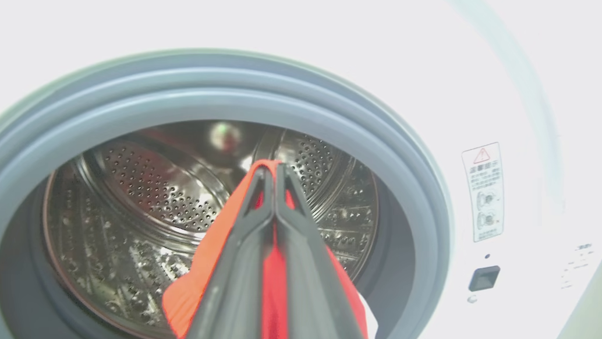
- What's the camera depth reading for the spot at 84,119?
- Approximately 13.2cm
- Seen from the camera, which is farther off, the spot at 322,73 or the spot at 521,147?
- The spot at 521,147
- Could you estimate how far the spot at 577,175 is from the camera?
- Approximately 18.5cm
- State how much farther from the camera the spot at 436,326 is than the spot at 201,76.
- Approximately 12.6cm
